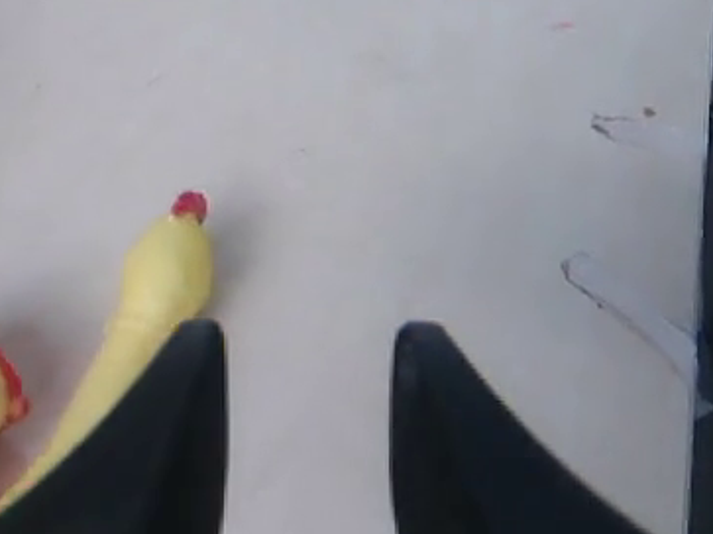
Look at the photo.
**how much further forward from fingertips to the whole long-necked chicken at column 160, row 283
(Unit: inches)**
Something like 9.1in.

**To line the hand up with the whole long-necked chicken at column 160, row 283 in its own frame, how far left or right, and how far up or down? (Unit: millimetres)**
Move the gripper 57mm to the left and 116mm down.

